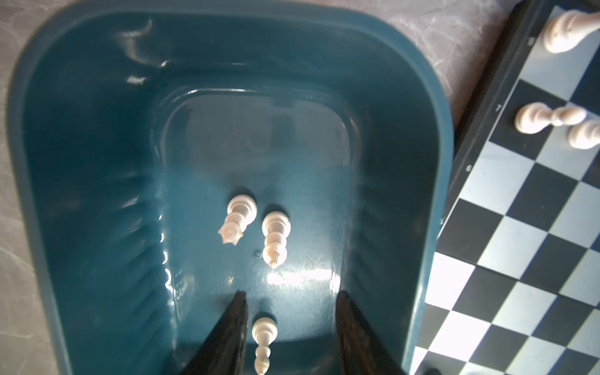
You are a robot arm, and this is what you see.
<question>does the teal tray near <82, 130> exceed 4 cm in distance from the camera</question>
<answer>yes</answer>
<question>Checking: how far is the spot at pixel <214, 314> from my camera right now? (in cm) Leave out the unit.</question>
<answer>16.6</answer>
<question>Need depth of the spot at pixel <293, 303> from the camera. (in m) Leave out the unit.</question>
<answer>0.166</answer>
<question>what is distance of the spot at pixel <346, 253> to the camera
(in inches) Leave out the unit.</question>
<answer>6.1</answer>
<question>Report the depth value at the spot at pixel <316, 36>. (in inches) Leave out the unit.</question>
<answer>3.0</answer>
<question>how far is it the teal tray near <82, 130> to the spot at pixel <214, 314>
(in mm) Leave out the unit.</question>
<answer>143</answer>
